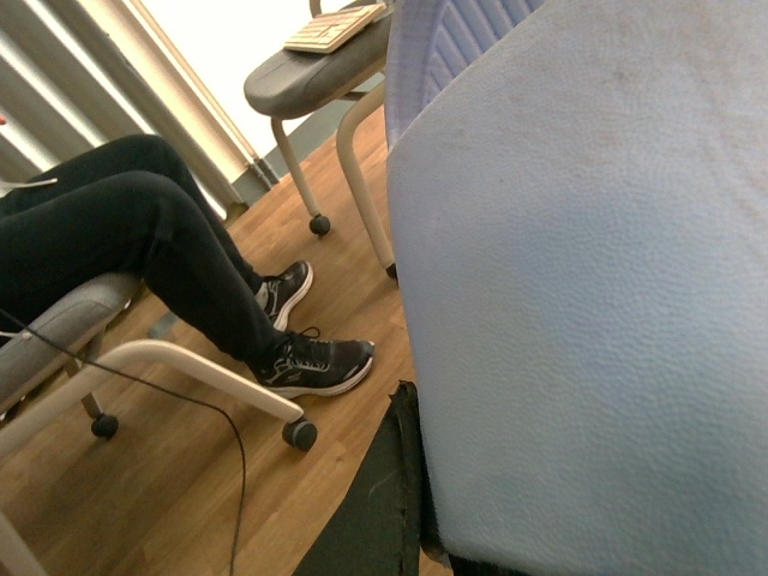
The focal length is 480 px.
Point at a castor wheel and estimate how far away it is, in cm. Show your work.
Pixel: (300, 432)
Opposite edges: (287, 424), (313, 443)
Size in pixels = sqrt((313 - 287)**2 + (443 - 424)**2) = 32 px
True size ~ 5.8 cm
Depth = focal length * true size / size in pixels = 480 * 5.8 / 32 = 87.0 cm
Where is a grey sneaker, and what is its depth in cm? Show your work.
Pixel: (307, 366)
Opposite edges: (272, 363), (366, 374)
Size in pixels = sqrt((366 - 272)**2 + (374 - 363)**2) = 95 px
True size ~ 17.7 cm
Depth = focal length * true size / size in pixels = 480 * 17.7 / 95 = 89.4 cm
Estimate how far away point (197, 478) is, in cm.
96.3
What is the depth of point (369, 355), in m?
0.918
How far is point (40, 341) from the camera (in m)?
0.644
